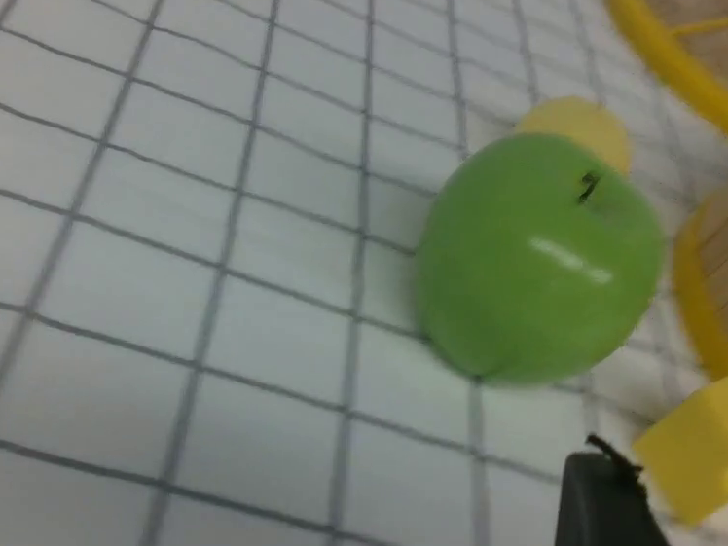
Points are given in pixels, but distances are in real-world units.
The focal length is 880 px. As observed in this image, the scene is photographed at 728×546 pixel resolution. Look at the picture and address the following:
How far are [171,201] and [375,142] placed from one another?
10.5 cm

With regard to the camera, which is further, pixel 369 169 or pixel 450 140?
pixel 450 140

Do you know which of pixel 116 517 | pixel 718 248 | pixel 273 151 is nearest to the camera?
pixel 116 517

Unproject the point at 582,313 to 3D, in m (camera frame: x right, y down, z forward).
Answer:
(0.065, 0.012, 0.263)

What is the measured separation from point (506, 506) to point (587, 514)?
176mm

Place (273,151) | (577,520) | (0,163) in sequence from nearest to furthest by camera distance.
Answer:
(577,520), (0,163), (273,151)

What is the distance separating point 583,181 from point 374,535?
0.406 ft

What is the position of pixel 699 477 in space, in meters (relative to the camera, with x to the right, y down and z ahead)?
(0.113, 0.069, 0.296)

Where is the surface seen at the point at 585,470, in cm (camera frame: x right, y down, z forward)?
(2.7, 2.4, 10.8)

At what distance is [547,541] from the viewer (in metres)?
0.266

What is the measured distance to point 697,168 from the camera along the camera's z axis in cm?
48.7

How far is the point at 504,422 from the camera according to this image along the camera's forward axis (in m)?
0.291

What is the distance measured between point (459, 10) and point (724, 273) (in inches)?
7.86

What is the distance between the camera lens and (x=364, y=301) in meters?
0.295

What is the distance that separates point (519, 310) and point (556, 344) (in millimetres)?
17

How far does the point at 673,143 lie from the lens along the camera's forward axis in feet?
1.625

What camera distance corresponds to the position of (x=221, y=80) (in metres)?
0.338

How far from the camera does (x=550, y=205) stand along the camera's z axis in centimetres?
26.1

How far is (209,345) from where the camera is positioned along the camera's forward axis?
0.251 meters

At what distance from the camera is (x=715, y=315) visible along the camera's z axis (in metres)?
0.370

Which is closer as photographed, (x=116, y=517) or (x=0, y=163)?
(x=116, y=517)

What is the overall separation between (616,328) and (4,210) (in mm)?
184

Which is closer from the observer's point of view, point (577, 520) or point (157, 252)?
point (577, 520)
